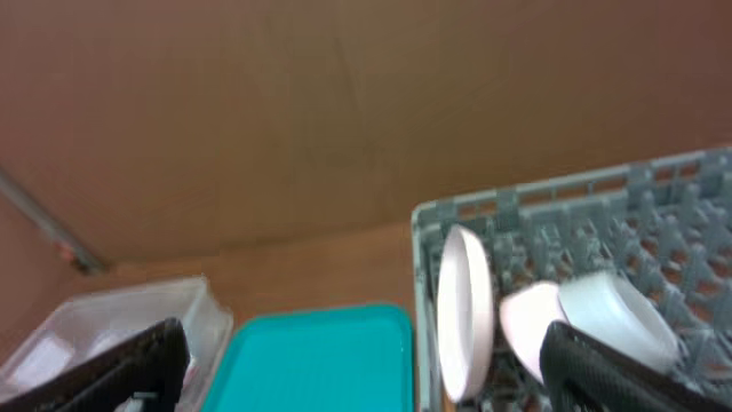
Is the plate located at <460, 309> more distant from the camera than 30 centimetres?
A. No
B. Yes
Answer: B
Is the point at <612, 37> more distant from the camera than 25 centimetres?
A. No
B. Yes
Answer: B
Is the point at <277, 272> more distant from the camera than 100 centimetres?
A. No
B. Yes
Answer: A
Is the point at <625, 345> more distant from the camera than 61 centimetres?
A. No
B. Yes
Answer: A
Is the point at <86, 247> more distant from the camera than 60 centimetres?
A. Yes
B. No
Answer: A
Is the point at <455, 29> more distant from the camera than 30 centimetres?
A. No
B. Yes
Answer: B
